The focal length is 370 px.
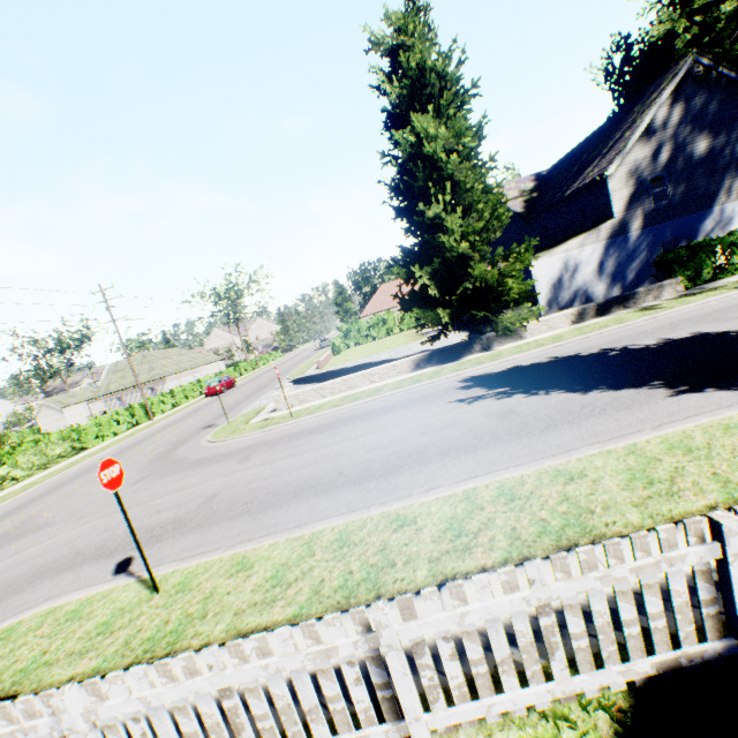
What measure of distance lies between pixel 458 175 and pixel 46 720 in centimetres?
1862

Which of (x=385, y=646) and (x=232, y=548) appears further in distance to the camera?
(x=232, y=548)

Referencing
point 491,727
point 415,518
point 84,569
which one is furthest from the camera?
point 84,569

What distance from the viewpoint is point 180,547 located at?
7473 millimetres

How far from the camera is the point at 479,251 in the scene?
56.0ft

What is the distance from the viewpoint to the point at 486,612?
269 cm

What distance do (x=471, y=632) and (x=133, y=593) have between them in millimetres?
6004

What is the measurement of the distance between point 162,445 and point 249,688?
1920 centimetres

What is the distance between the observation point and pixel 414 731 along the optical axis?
9.12 ft

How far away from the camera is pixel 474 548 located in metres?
4.76

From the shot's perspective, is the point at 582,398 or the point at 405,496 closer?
the point at 405,496

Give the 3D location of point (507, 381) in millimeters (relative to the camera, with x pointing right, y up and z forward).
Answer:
(4531, -395, 12031)

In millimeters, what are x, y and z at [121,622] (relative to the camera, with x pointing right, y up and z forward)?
(-3647, -3732, 5441)

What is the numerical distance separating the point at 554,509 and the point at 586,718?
254 cm

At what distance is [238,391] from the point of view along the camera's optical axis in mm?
35594

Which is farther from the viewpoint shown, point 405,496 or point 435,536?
point 405,496

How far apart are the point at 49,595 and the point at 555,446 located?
10.0 m

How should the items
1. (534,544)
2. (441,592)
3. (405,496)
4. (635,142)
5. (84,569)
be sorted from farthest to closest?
(635,142)
(84,569)
(405,496)
(534,544)
(441,592)

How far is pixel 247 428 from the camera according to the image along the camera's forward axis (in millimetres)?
16547

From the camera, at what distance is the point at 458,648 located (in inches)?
138

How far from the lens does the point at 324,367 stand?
33781mm

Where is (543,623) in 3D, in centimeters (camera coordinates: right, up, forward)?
(130, -189, 275)

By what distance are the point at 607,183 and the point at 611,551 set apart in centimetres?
2364
